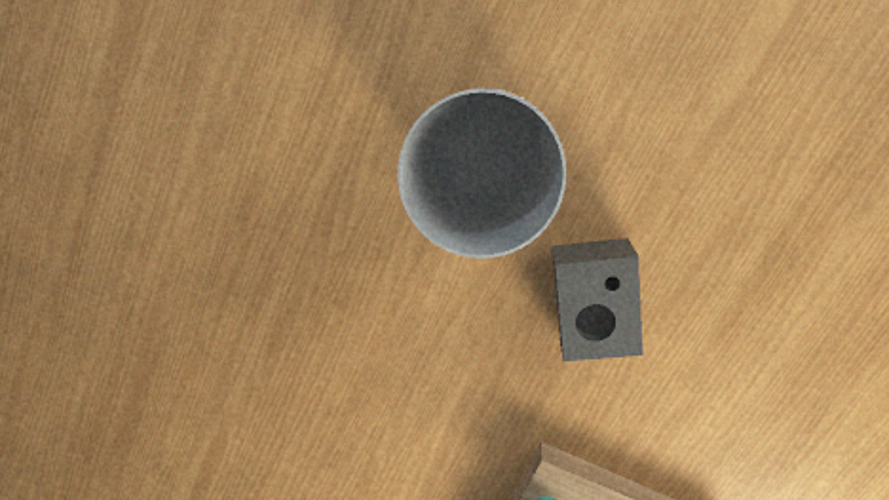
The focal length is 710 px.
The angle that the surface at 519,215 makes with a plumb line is 6°.
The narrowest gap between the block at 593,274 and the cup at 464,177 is 1.4 inches.
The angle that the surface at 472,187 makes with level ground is 0°.
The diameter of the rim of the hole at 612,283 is 0.4 inches.
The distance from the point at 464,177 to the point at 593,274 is 4.2 inches.
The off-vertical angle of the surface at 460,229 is 4°.
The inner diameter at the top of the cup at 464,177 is 3.3 inches.
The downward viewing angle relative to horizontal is 74°.
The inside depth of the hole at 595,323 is 0.4 inches.
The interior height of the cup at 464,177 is 3.8 inches.
